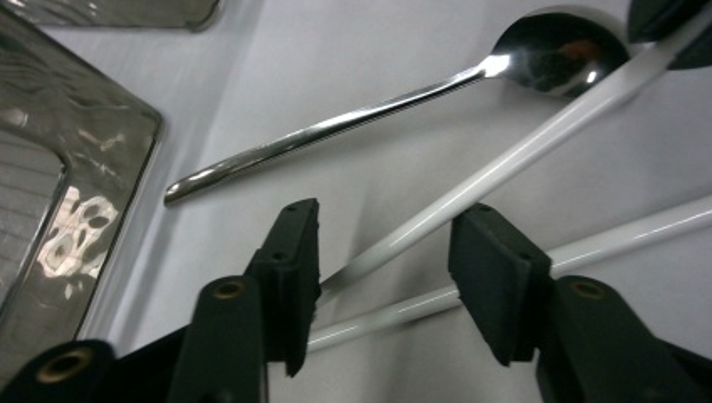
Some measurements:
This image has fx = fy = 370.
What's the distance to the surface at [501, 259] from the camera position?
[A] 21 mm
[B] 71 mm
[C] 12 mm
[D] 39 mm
B
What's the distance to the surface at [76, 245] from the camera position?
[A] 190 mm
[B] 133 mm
B
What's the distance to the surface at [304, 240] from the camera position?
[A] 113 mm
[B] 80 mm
B
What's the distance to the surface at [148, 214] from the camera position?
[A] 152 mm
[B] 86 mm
A
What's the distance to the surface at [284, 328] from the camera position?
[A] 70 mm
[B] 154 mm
A
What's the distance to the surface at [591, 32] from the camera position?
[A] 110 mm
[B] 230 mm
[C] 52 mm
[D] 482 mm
A
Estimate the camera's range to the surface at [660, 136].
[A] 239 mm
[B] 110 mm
B
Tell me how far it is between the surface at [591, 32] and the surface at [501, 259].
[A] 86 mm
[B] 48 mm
A
